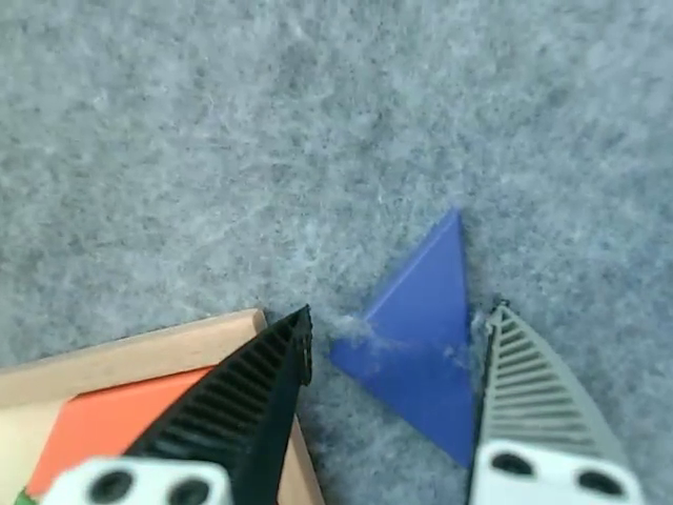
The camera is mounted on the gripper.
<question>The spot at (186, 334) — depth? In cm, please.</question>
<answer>Estimated at 12.2cm.</answer>
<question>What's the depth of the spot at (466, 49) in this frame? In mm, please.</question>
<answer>That's 105mm.</answer>
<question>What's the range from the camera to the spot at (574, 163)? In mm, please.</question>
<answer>It's 108mm away.</answer>
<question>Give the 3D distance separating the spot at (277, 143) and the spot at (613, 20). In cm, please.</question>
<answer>Close to 7.8cm.</answer>
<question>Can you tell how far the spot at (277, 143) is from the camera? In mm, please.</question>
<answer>Depth: 116mm.</answer>
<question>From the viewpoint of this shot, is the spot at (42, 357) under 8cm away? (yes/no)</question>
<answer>No.</answer>
